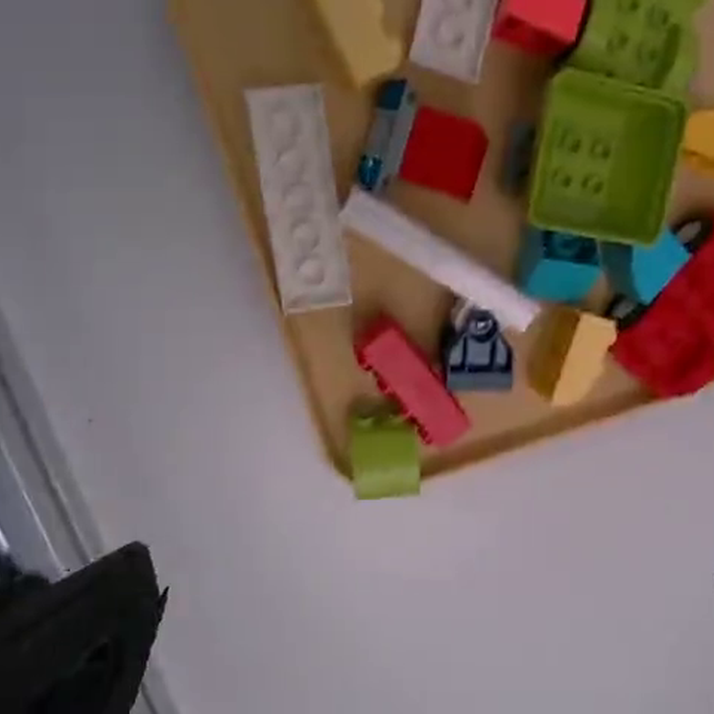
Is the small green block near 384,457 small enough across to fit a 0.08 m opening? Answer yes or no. Yes.
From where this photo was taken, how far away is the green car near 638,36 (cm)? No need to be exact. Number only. 25
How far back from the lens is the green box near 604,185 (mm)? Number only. 261
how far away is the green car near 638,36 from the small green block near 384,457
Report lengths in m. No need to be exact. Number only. 0.22
